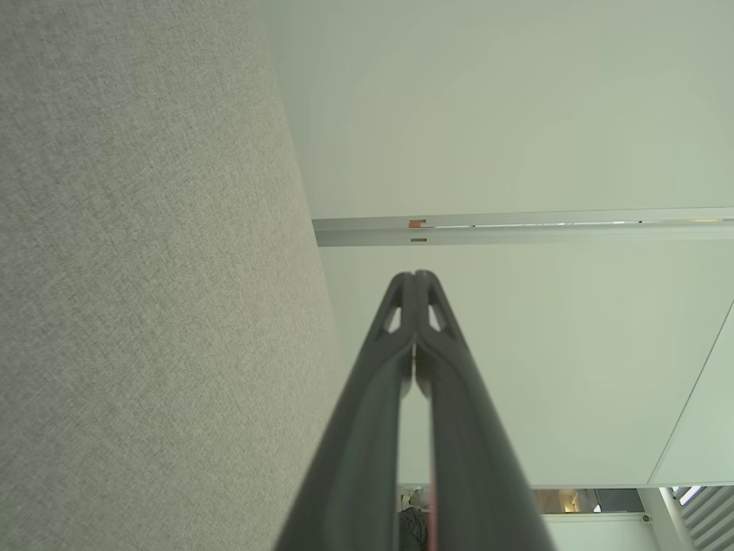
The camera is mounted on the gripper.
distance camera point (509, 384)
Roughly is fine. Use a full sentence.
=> Point (509, 384) lies at roughly 96 cm from the camera.
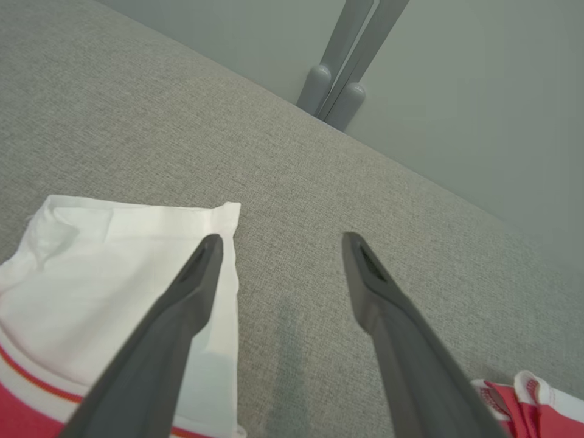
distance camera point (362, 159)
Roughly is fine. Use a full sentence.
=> Point (362, 159) lies at roughly 27 cm from the camera.
